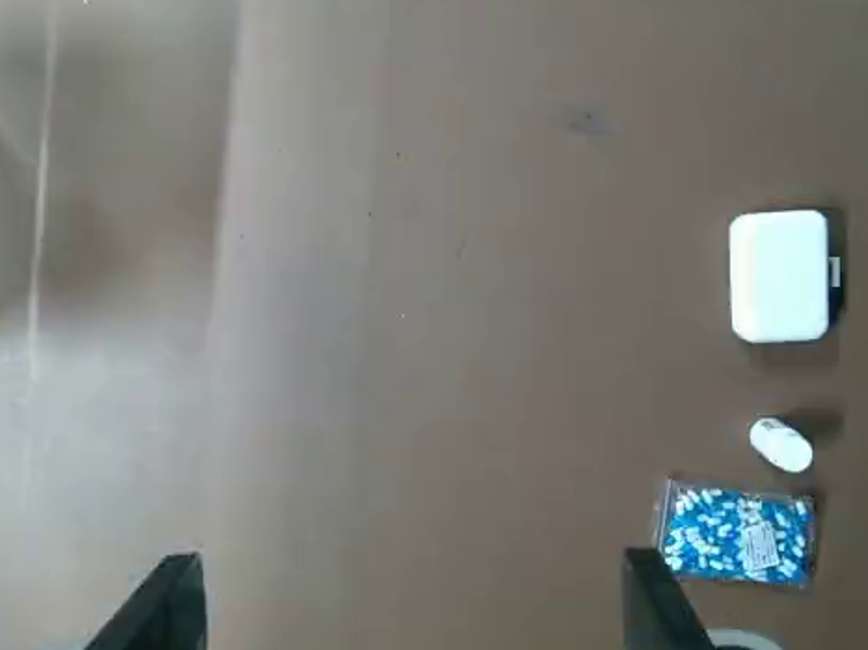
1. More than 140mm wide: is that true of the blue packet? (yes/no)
no
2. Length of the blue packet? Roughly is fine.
End to end, the blue packet spans about 143mm.
